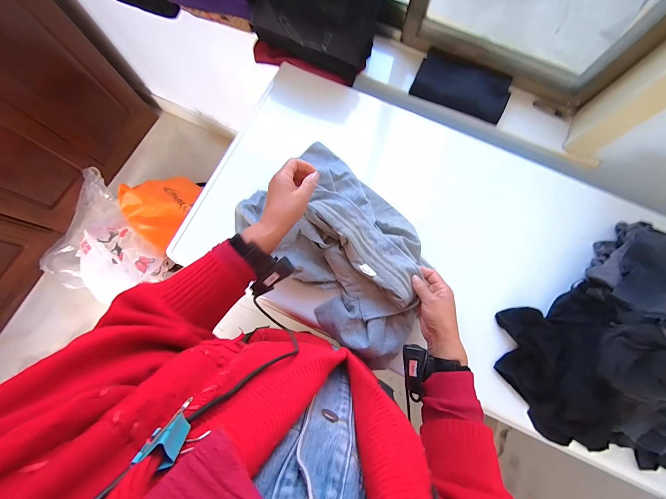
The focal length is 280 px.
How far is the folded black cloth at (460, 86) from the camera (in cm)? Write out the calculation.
Endpoints: (418, 70), (508, 102)
Real size ~ 24.8 cm
Size in pixels = sqrt((508 - 418)**2 + (102 - 70)**2) = 96 px
Depth = focal length * real size / size in pixels = 280 * 24.8 / 96 = 72.3 cm
